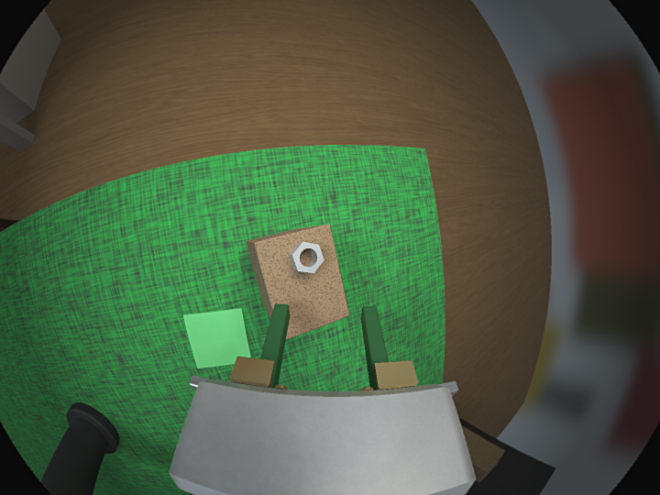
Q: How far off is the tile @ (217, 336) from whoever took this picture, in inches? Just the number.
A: 8.6
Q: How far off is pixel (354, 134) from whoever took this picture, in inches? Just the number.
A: 39.8
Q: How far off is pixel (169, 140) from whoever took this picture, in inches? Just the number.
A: 26.9
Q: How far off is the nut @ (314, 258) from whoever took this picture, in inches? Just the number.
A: 6.2
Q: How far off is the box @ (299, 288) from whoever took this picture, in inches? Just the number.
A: 6.3
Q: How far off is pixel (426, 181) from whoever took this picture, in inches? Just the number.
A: 13.3
